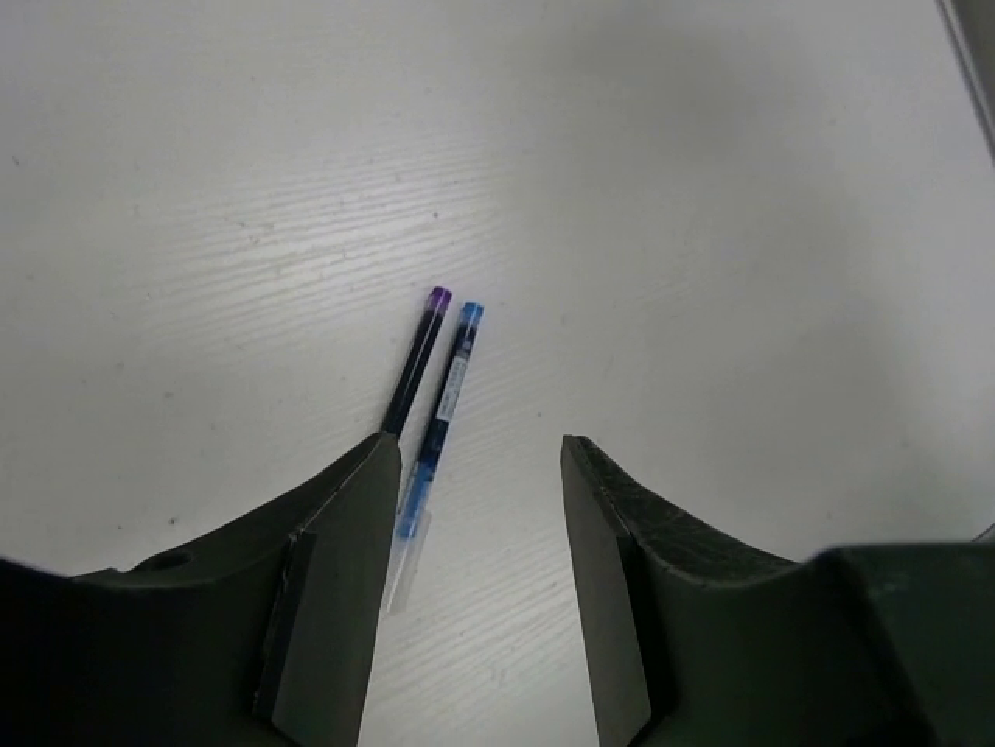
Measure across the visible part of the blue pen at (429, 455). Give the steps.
Physical span ≈ 13.9 cm
Opposite edges: (390, 609), (468, 304)
Span in the image = √((468 - 390)² + (609 - 304)²) = 315 px
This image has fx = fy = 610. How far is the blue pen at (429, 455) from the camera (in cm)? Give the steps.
Depth = focal length · physical span / span in the image = 610 · 13.9 / 315 = 26.9 cm
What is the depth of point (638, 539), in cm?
8.2
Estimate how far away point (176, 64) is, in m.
0.252
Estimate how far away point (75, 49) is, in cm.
23.8
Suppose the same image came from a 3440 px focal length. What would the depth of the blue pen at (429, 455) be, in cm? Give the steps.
Depth = focal length · physical span / span in the image = 3440 · 13.9 / 315 = 151.8 cm
